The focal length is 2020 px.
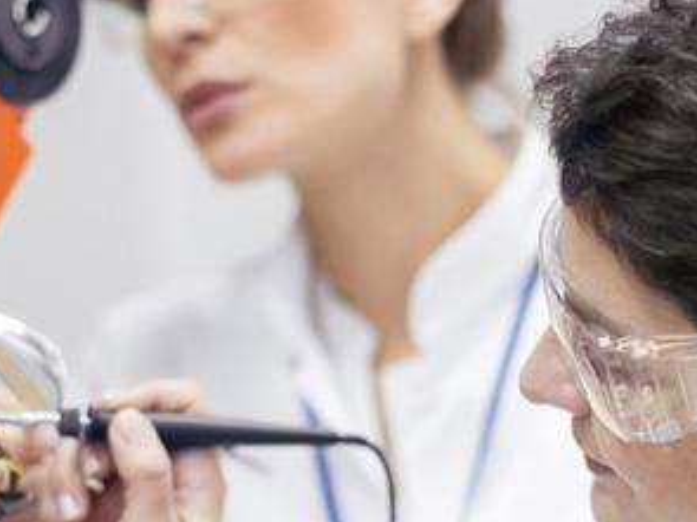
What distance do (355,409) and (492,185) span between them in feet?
0.79

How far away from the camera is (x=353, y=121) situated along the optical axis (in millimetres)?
1732

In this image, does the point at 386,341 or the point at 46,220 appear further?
the point at 46,220

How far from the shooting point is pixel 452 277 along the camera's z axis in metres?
1.78

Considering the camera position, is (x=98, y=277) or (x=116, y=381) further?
(x=98, y=277)

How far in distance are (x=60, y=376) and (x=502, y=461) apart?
1.67ft

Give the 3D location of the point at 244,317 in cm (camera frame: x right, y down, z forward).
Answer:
(-10, 5, 189)

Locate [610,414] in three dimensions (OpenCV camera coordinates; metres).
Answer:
(0.15, 0.09, 1.14)

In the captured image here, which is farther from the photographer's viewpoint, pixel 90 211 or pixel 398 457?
pixel 90 211

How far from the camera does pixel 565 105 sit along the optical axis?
1140 mm

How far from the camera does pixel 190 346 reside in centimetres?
191

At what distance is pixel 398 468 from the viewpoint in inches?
68.7

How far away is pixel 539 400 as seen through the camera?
1190 mm

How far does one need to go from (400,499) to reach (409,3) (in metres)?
0.43

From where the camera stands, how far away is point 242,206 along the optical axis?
286 cm

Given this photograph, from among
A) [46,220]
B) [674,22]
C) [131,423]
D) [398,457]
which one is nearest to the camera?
[674,22]

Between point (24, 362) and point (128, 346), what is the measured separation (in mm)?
635

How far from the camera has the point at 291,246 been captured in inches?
75.3

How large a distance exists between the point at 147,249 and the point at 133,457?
5.26 ft

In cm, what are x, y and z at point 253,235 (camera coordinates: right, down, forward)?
(-13, -4, 286)

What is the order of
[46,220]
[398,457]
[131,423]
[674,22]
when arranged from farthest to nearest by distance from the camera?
1. [46,220]
2. [398,457]
3. [131,423]
4. [674,22]

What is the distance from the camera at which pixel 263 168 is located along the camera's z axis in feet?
5.62

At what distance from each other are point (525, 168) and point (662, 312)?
73 cm
